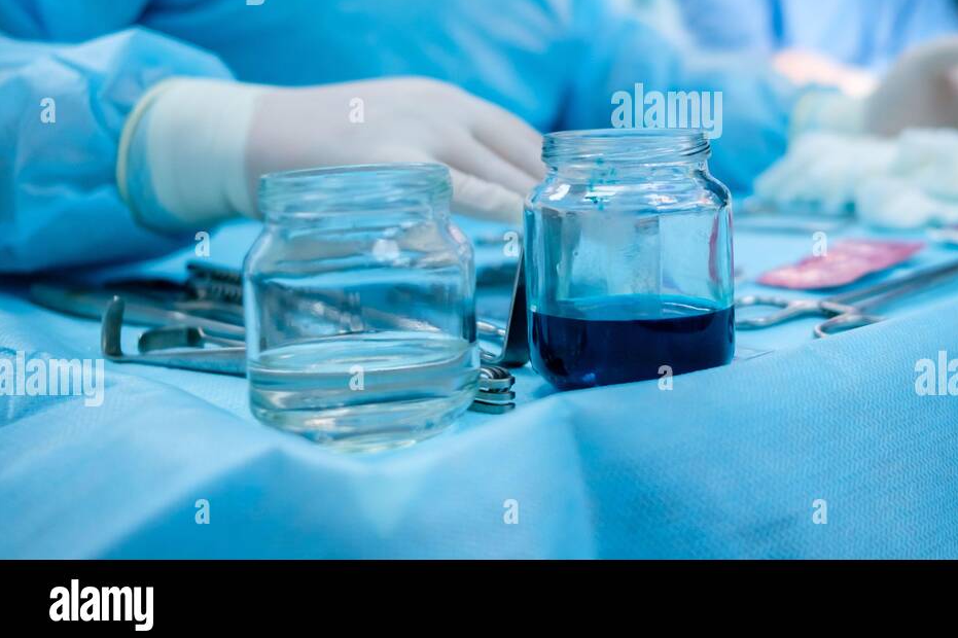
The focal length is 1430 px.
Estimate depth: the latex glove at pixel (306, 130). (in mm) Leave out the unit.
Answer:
616
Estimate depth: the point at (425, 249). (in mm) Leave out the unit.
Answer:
489
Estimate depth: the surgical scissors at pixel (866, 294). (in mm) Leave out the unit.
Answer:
620
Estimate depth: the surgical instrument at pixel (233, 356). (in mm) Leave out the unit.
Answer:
528
